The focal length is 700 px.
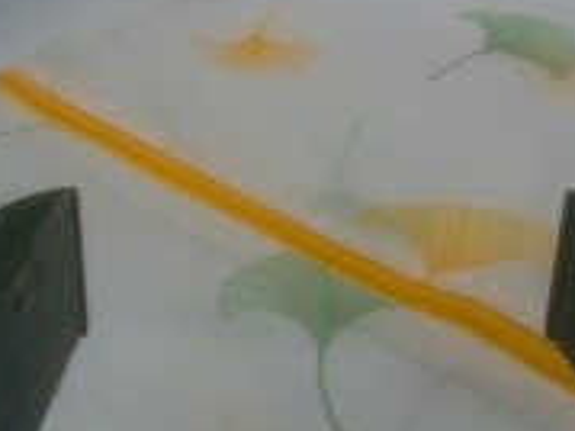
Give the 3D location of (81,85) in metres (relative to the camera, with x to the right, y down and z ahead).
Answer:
(-0.077, -0.049, 0.256)

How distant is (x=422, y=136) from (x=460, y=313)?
0.223ft

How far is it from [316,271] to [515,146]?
80mm

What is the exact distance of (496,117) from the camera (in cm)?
23.3

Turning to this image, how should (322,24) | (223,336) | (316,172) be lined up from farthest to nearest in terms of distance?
(322,24)
(316,172)
(223,336)

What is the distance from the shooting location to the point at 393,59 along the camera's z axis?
0.861ft

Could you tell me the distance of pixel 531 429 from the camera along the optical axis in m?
0.153

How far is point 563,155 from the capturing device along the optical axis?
0.217 meters

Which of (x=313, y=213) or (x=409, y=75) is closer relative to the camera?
(x=313, y=213)

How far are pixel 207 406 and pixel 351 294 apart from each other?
0.157 ft

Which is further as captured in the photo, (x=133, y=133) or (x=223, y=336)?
(x=133, y=133)

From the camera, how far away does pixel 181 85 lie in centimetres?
25.2

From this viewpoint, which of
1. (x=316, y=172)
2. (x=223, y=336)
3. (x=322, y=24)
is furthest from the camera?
(x=322, y=24)

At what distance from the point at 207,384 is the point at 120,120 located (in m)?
0.114

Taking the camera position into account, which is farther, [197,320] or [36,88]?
[36,88]

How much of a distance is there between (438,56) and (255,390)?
0.507 ft

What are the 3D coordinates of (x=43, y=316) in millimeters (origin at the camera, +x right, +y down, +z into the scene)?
(-29, 12, 83)

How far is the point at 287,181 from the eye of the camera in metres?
0.214

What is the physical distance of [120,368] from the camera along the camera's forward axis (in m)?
0.170

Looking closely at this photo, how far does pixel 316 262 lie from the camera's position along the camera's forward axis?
193mm

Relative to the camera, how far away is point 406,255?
194mm

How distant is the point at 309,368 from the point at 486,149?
97mm

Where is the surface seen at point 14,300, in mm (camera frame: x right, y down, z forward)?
(-30, 9, 75)
